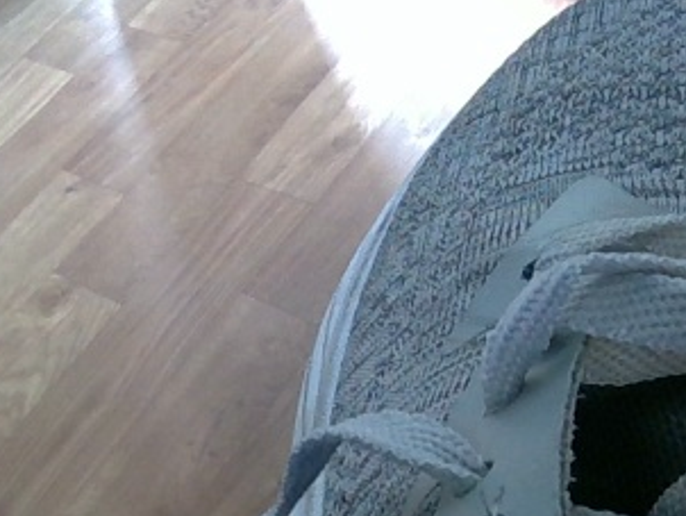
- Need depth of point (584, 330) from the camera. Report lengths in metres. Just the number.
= 0.098
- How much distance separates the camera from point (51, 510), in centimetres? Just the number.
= 83.3
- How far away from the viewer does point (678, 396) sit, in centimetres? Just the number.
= 10.4
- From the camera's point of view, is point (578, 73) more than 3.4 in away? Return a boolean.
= true
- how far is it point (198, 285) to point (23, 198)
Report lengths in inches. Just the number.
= 12.2
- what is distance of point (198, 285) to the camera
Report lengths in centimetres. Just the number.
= 96.3
